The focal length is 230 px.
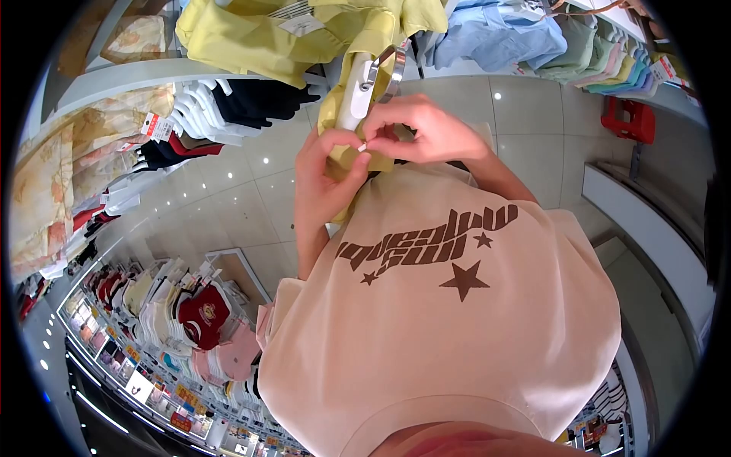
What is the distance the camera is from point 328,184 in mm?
268

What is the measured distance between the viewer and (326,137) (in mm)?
240

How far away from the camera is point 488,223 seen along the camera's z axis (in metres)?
0.25

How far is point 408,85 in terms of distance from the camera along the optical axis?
4.132 ft

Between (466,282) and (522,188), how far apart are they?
0.24 m

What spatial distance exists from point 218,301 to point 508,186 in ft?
6.54

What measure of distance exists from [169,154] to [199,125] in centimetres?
38.4

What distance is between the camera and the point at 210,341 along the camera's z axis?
1380 mm

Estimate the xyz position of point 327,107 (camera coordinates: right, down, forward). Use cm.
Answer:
(-4.6, -14.8, 24.6)

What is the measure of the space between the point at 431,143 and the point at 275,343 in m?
0.30

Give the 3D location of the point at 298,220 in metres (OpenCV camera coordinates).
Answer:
(-0.093, -0.017, 0.307)

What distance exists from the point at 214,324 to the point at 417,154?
1.95 m

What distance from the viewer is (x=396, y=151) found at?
0.827 feet

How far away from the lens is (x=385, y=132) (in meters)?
0.29

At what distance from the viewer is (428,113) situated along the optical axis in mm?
212

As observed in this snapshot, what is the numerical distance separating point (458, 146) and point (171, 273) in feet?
7.68

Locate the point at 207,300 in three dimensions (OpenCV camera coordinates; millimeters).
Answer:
(-1262, 534, 1475)

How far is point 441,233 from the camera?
0.886 feet
